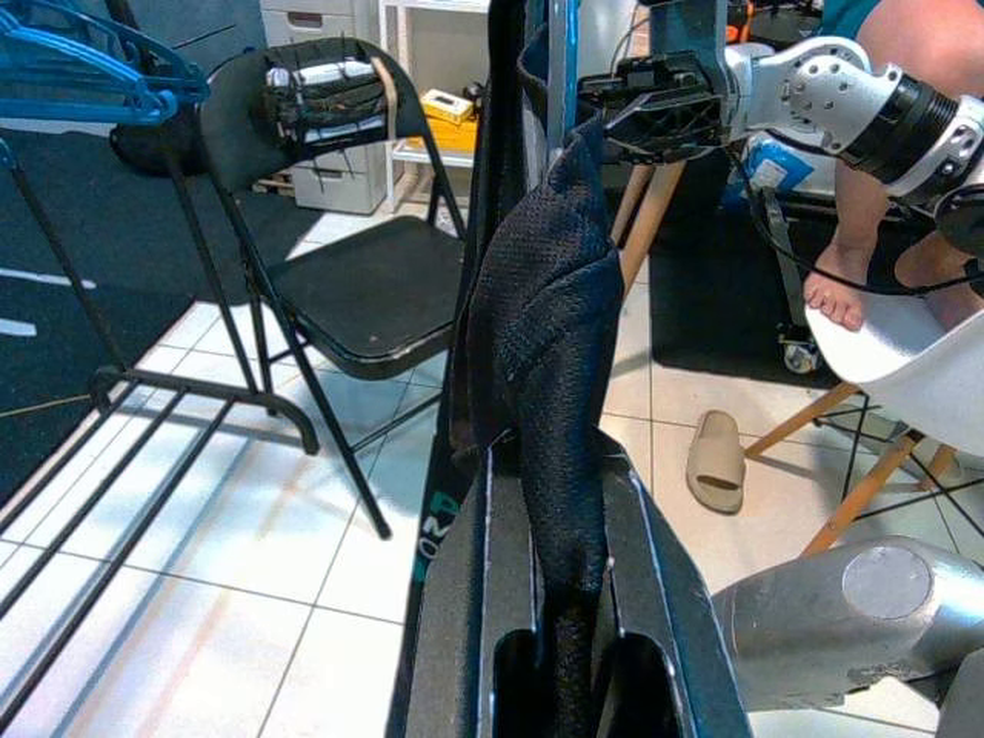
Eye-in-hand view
Compared to 0.2 m, is the beige slipper at <715, 462> wider? -> No.
How much distance separates the camera from the beige slipper at <715, 462>? -> 1.22 m.
